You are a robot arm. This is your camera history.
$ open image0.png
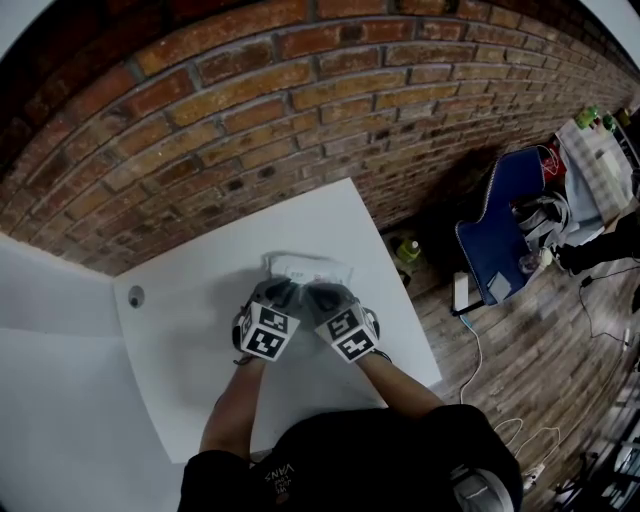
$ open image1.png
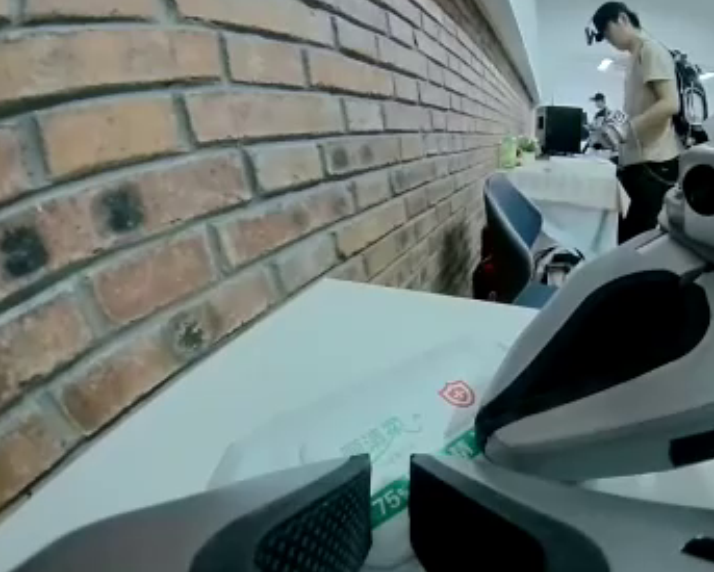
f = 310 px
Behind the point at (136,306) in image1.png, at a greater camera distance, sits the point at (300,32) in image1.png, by 10.5 cm.
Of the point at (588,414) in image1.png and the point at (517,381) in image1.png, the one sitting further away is the point at (517,381) in image1.png.
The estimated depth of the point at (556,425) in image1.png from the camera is 7.9 cm.
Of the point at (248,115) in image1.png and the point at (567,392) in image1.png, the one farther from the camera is the point at (248,115) in image1.png.
